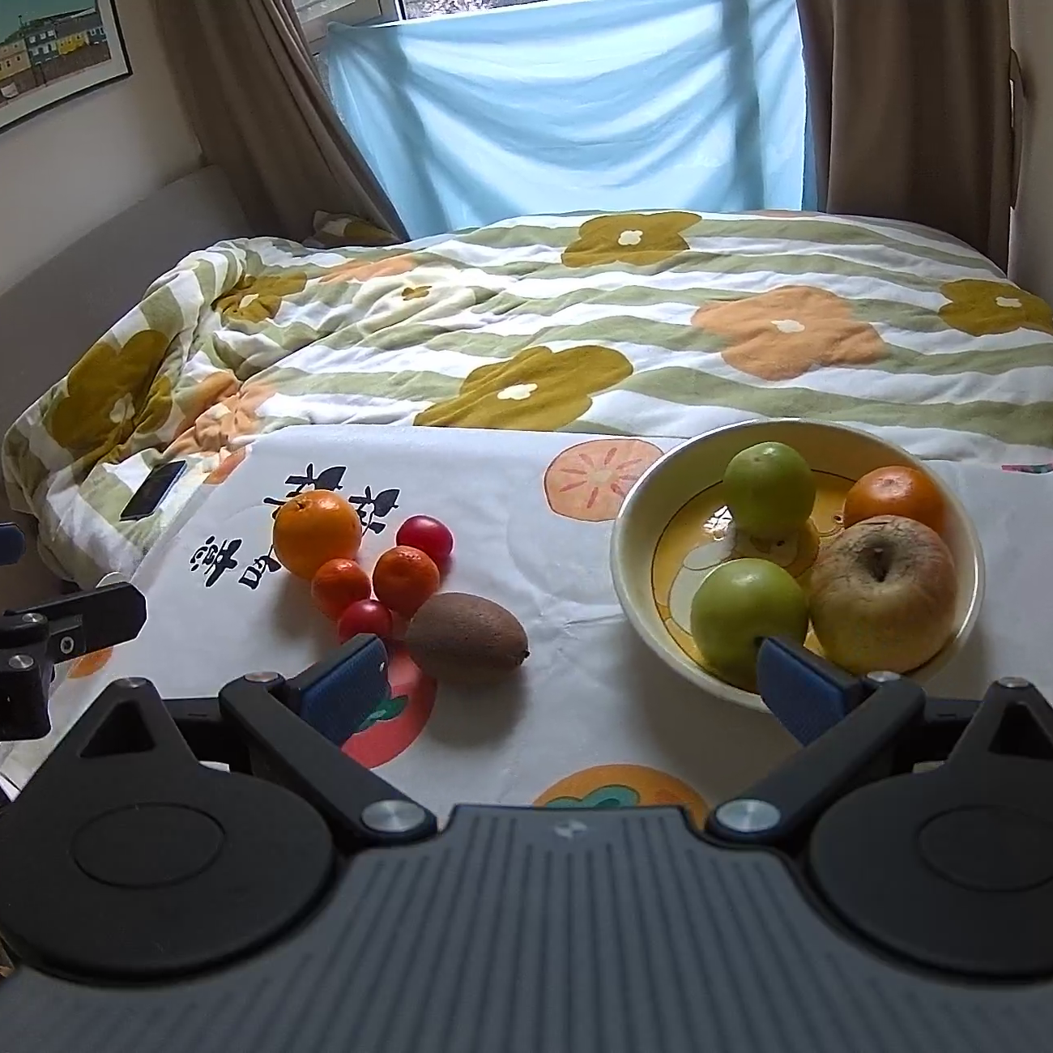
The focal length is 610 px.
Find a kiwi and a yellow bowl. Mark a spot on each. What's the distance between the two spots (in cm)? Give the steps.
Kiwi: pixel (462, 637), depth ≈ 28.7 cm
Yellow bowl: pixel (674, 502), depth ≈ 35.6 cm
Gap in the image plane ≈ 13.2 cm
Depth gap = 35.6 - 28.7 = 6.9 cm
Distance = √(gap in the image plane² + depth gap²) = √(13.2² + 6.9²) = 14.9 cm
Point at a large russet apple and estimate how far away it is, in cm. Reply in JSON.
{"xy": [881, 590], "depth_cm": 22.6}
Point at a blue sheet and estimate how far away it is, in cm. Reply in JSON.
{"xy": [480, 118], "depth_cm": 141.6}
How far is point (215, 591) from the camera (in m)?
0.39
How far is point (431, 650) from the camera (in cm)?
29.0
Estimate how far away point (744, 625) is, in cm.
24.7
